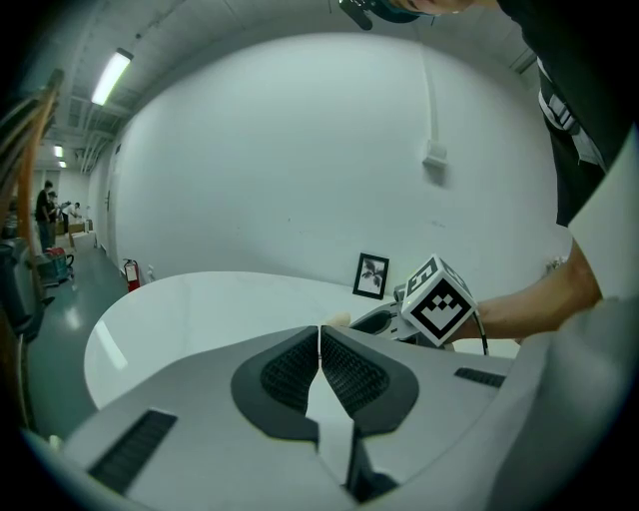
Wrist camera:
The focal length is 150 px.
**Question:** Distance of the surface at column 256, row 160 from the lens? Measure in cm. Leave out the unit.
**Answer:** 59.3

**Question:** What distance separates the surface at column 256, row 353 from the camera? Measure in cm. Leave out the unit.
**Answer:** 6.0

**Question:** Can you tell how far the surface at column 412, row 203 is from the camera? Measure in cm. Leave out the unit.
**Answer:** 51.7

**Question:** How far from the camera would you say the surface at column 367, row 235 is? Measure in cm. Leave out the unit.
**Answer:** 56.5

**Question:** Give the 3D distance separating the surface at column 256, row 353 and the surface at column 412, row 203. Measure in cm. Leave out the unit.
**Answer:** 64.8

